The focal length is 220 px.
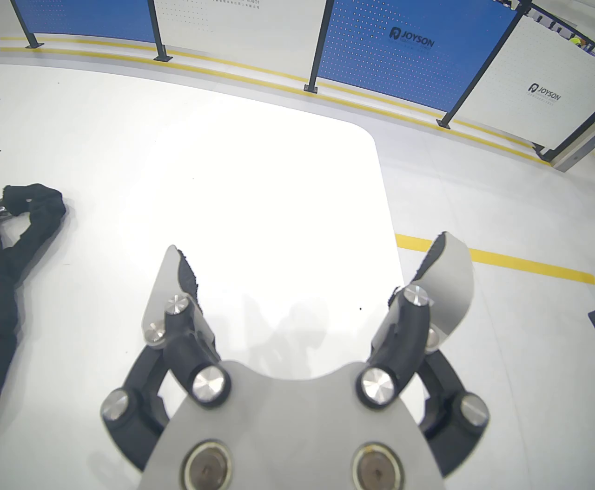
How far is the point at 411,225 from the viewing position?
57.57 inches

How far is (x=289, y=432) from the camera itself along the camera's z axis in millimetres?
48

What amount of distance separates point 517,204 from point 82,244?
2694 millimetres

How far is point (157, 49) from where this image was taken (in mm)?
1992

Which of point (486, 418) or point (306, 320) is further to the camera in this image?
point (306, 320)

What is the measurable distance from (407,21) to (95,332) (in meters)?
2.690

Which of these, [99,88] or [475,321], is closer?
[99,88]

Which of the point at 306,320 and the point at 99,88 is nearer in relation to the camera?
the point at 306,320

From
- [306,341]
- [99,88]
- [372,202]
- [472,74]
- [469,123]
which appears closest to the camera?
[306,341]

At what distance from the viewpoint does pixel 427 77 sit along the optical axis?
2.058 m

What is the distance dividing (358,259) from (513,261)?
185.4 cm

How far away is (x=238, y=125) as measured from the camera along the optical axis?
35.8cm

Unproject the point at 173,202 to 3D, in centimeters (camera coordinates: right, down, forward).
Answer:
(-14.3, -4.0, 25.4)

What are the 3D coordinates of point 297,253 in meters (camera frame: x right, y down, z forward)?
(0.001, 0.019, 0.248)

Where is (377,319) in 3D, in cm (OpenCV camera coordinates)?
(8.1, 8.4, 22.2)

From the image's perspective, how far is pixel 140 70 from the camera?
1901 millimetres

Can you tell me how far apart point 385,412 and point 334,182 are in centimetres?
30.4

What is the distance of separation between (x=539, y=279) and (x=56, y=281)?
2234mm

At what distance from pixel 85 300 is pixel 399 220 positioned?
1.566 metres

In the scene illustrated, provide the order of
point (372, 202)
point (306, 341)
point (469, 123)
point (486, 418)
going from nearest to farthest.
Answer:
point (486, 418) < point (306, 341) < point (372, 202) < point (469, 123)

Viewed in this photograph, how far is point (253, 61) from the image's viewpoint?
2.086 meters

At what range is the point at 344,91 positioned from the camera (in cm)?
231.1

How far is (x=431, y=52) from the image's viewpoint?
1.885 metres
